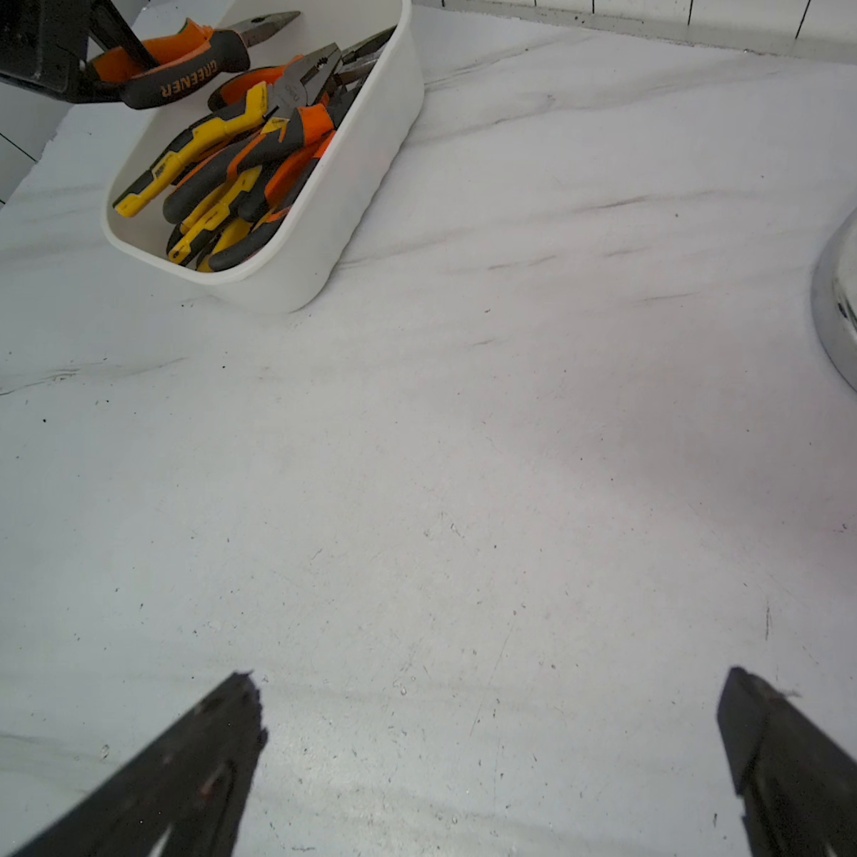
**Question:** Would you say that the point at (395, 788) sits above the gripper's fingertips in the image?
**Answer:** no

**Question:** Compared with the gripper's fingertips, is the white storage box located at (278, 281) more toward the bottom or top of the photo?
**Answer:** top

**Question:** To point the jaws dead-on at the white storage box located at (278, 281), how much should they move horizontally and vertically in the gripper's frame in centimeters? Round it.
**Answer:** 14 left, 3 up

